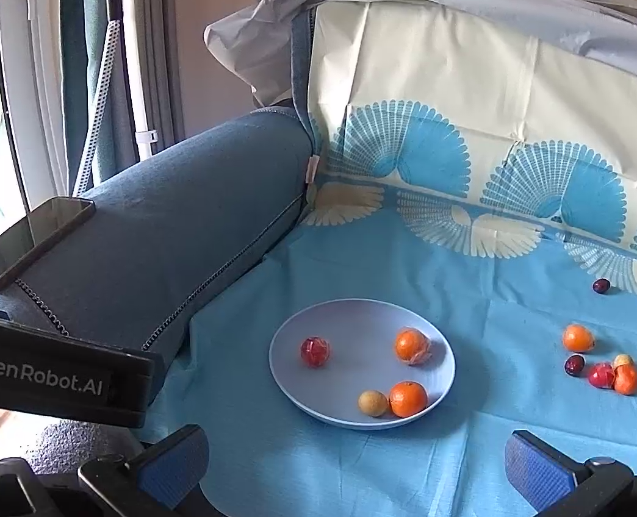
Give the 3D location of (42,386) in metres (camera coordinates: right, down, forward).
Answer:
(-0.083, 0.034, 0.114)

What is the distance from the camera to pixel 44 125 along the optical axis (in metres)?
1.034

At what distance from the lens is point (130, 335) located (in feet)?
1.403

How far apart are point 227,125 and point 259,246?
24.1cm

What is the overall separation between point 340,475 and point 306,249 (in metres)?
0.406

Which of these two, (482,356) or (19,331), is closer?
(19,331)

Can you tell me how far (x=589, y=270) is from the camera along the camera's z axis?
2.170 feet

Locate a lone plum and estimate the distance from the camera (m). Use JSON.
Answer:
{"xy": [600, 285], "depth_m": 0.607}

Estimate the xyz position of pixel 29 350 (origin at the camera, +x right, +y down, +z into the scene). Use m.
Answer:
(-0.086, 0.023, 0.113)

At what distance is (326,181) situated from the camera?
864 mm

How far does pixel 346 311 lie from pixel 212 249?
0.188 metres

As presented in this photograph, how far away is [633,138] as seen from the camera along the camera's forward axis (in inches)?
25.46

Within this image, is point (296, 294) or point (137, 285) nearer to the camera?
point (137, 285)

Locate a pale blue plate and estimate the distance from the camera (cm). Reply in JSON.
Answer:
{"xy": [356, 319], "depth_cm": 54.3}

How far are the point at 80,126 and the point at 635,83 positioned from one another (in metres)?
1.154

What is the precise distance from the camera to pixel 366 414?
0.423 metres

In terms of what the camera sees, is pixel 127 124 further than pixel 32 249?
Yes

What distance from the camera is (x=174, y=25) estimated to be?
1056 mm

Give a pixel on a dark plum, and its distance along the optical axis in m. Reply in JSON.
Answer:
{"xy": [574, 366], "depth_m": 0.465}

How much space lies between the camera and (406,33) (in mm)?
742
